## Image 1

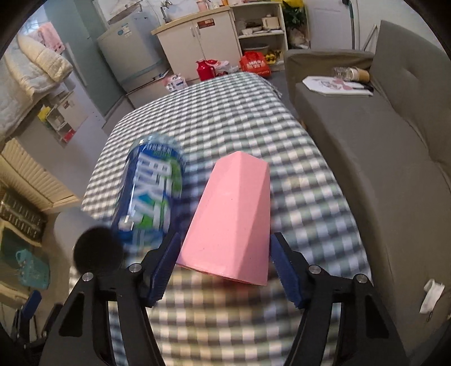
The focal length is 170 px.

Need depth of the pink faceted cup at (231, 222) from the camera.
10.1 cm

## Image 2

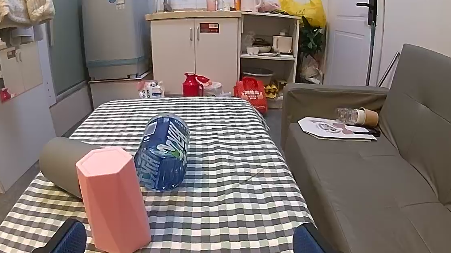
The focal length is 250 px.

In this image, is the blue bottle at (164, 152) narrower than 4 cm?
no

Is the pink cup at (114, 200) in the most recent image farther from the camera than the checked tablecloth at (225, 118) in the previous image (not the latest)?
no

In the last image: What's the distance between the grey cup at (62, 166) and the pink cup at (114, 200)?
12.2 cm

